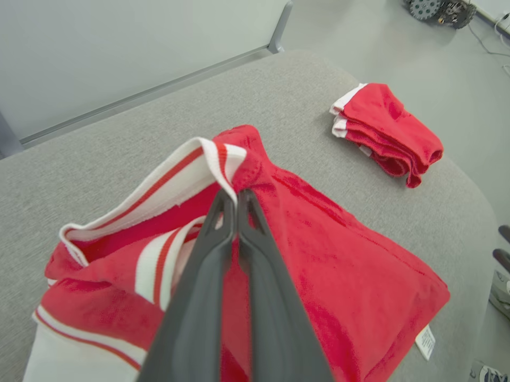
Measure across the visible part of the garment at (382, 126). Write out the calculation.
Actual size ≈ 14.8 cm
Edges: (343, 95), (429, 165)
Size in the image = √((429 - 343)² + (165 - 95)²) = 111 px
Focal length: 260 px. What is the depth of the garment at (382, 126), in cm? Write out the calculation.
Depth = focal length · actual size / size in the image = 260 · 14.8 / 111 = 34.7 cm
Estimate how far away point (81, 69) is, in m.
0.55
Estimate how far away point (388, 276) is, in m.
0.27
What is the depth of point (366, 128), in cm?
34.6
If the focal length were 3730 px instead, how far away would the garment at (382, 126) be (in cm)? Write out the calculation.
Depth = focal length · actual size / size in the image = 3730 · 14.8 / 111 = 497.3 cm
